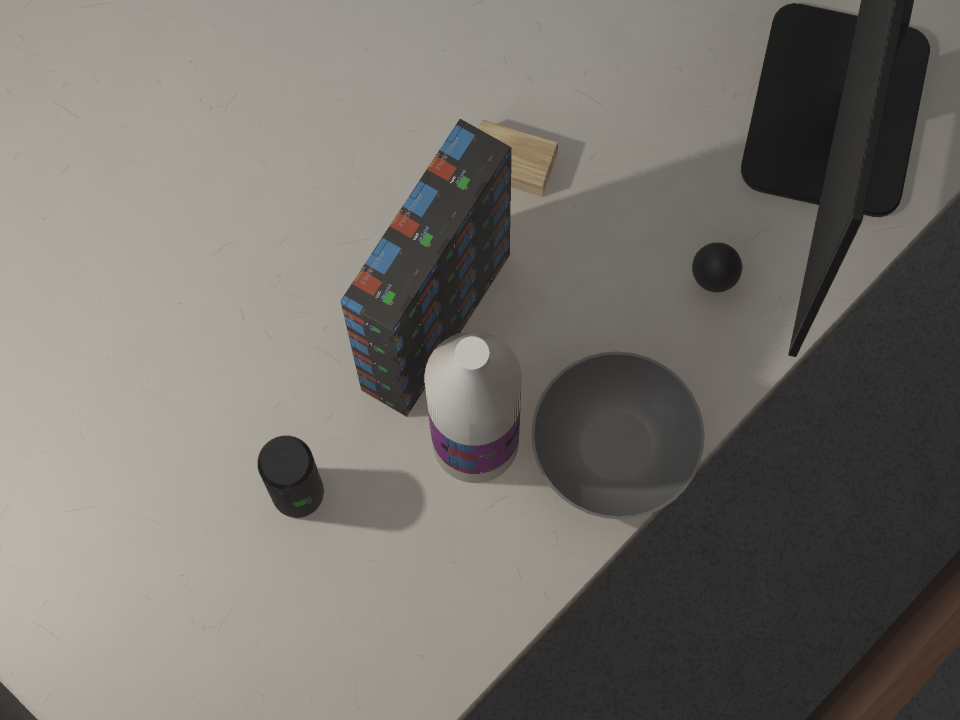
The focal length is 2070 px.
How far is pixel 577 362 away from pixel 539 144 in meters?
0.244

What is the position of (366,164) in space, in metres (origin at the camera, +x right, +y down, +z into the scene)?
(-0.120, -0.206, 2.186)

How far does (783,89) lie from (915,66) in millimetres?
144

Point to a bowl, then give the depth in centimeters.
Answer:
(617, 435), 209.7 centimeters

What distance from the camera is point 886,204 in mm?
2159

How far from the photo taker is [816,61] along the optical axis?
2205 mm

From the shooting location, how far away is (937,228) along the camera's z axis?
296.6 centimetres

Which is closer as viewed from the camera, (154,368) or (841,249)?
(841,249)

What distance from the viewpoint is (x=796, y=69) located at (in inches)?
86.71

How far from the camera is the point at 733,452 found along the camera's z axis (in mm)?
2875

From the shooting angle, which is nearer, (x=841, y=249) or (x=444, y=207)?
(x=841, y=249)

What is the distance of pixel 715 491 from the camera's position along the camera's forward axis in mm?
2860

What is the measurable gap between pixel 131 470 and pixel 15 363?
168mm

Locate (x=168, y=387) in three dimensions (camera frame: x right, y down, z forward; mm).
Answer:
(-318, 28, 2119)

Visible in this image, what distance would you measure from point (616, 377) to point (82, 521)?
556mm

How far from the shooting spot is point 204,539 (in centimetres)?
207.4

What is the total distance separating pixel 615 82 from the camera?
221.1cm

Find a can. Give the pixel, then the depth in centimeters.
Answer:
(291, 476), 195.4 centimeters
